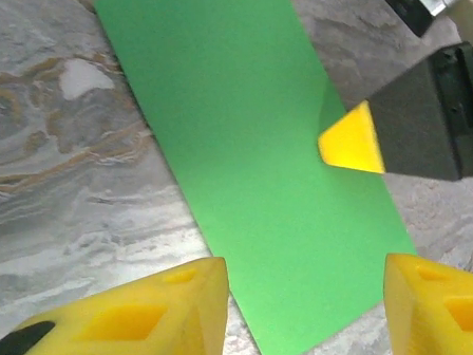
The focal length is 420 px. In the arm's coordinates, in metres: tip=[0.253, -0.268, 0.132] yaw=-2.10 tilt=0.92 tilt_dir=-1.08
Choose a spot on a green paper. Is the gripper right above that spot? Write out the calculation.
Green paper: pixel (237, 97)
Where the gripper would land: (155, 264)
Offset right in the image ≈ 0.035 m
Offset up in the image ≈ 0.087 m
Image right, in the arm's axes = (cos(yaw), sin(yaw)) = (cos(-2.10), sin(-2.10)) = (-0.505, -0.863)
Image up, in the arm's axes = (-sin(yaw), cos(yaw)) = (0.863, -0.505)
Move = offset right × image right + offset up × image up = 0.035 × (-0.505, -0.863) + 0.087 × (0.863, -0.505) = (0.057, -0.074) m
Goal = tip + move = (0.253, -0.268) + (0.057, -0.074) = (0.310, -0.342) m
Distance to move = √(0.057² + (-0.074)²) = 0.093 m
Lined up (within 0.02 m)? 0.093 ≥ 0.02, so no
